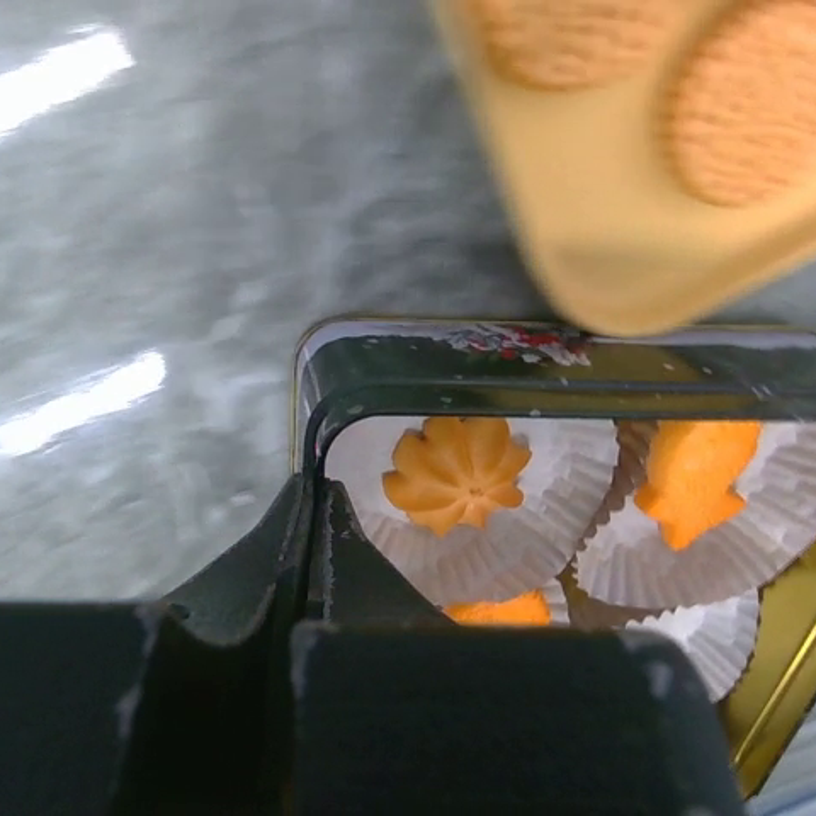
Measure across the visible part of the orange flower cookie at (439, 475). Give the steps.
Actual size ≈ 3.9 cm
Edge pixels: (385, 474), (515, 478)
Size in the image = √((515 − 385)² + (478 − 474)²) = 130 px
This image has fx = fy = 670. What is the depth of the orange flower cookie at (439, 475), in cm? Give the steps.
Distance = focal length × actual size / size in the image = 670 × 3.9 / 130 = 20.1 cm
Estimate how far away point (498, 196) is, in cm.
17.5
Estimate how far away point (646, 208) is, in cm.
18.0
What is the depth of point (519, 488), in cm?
19.7
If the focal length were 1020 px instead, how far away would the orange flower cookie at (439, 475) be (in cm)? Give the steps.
Distance = focal length × actual size / size in the image = 1020 × 3.9 / 130 = 30.6 cm
